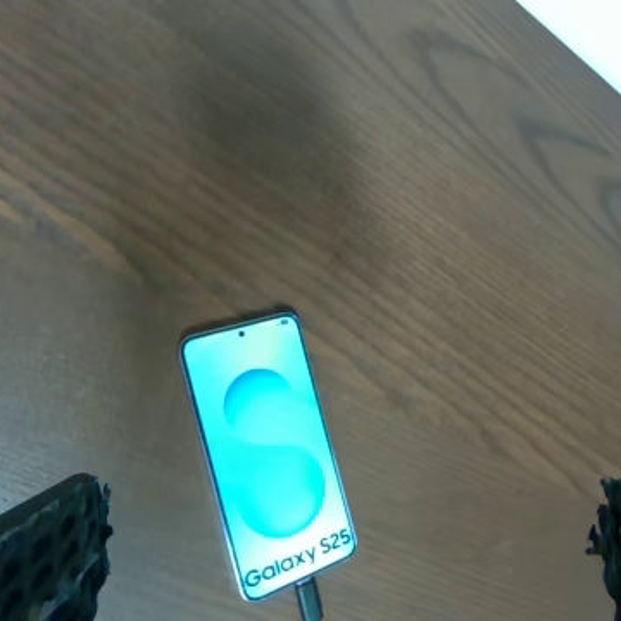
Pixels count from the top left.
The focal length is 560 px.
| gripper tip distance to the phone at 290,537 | 0.234 metres. |
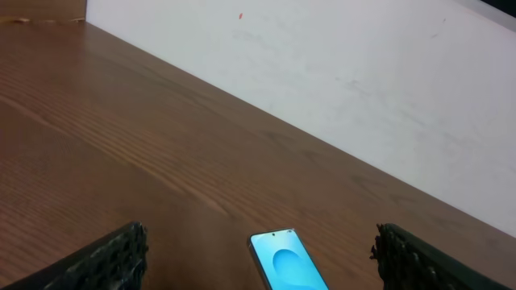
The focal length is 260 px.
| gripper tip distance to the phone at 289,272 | 0.216 metres. |
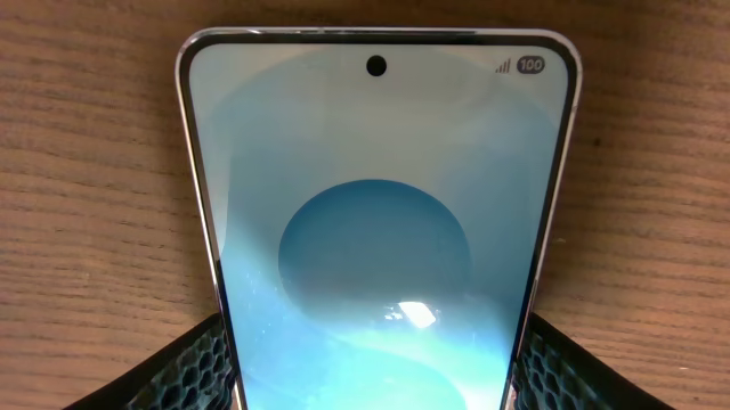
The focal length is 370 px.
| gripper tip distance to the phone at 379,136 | 0.054 metres. |
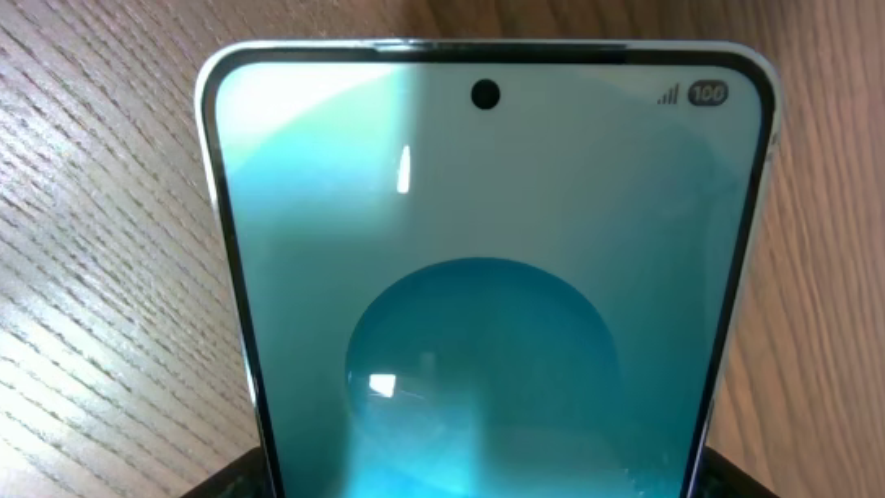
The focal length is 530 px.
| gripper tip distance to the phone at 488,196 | 0.054 metres. |
